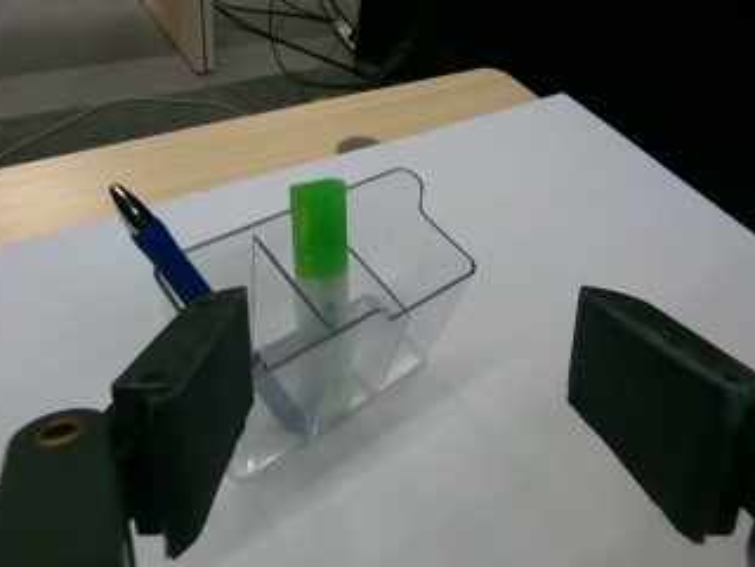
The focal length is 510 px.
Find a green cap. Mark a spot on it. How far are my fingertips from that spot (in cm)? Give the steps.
Where the fingertips would meet: at (413, 317), depth ≈ 11.4 cm
Green cap: at (319, 253), depth ≈ 21.9 cm
Ahead = object depth - fingertip depth = 21.9 - 11.4 = 10.5 cm
Right of the fingertips ≈ -3.1 cm
Down from the fingertips ≈ -2.0 cm
Straight-line distance = sqrt(ahead^2 + right^2 + down^2) = sqrt(10.5^2 + (-3.1)^2 + (-2.0)^2) = 11.1 cm
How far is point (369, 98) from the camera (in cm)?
51.2
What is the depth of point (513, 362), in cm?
31.3
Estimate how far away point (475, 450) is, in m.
0.273
